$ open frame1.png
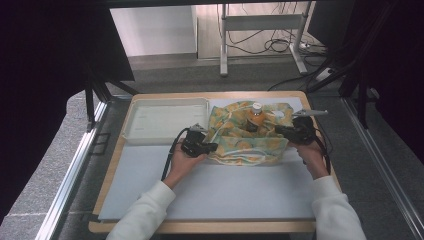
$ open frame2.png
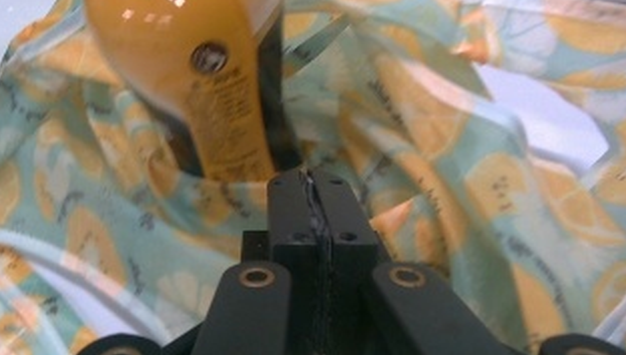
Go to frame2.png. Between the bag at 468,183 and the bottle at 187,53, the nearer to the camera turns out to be the bottle.
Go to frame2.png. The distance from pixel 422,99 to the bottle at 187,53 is 9.6 centimeters.
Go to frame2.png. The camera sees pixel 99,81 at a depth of 20.6 centimeters.
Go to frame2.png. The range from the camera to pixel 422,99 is 17.4 centimeters.
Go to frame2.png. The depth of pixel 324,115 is 22.3 centimeters.
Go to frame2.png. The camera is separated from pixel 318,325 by 7.9 centimeters.
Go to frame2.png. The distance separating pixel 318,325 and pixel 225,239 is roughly 10.0 centimeters.
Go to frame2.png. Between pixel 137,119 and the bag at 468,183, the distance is 14.1 centimeters.
